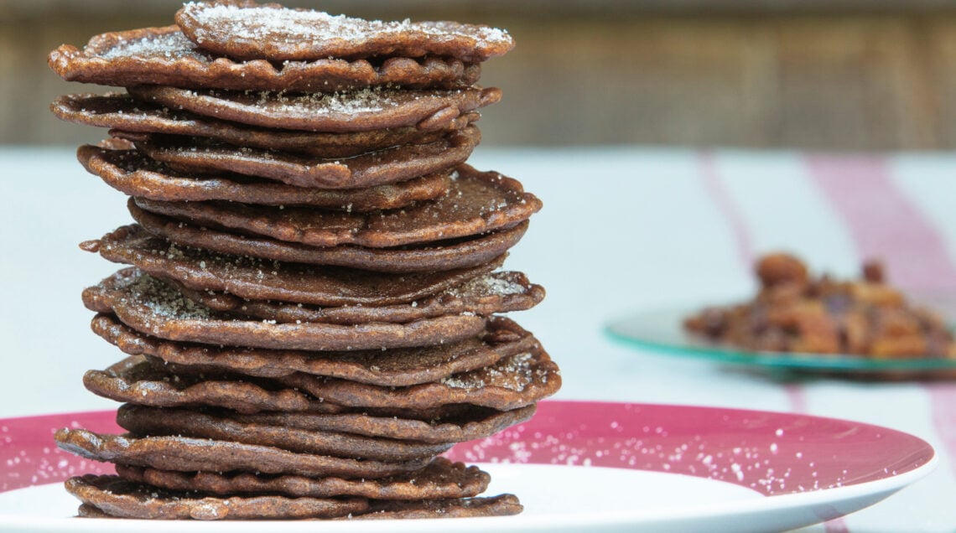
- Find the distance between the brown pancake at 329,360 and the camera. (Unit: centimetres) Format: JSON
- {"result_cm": 54.4}
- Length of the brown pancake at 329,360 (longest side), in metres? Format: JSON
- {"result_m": 0.108}
